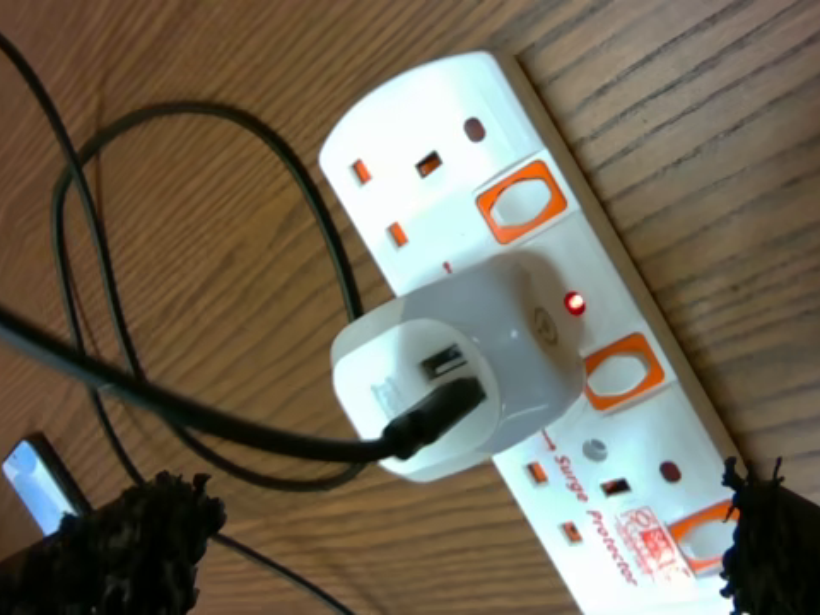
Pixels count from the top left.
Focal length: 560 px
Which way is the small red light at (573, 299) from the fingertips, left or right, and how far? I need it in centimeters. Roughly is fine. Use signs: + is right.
3
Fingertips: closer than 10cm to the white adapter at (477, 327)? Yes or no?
yes
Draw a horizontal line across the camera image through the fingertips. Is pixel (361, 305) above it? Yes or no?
yes
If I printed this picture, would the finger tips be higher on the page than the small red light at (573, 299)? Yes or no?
no
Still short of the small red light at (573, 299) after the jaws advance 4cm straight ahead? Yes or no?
yes
